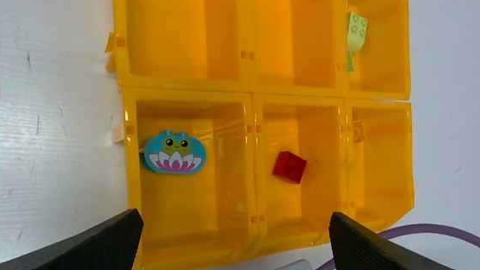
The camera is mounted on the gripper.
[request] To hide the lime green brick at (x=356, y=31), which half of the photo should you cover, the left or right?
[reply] right
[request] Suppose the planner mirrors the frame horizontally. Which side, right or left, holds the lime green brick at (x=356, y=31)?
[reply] left
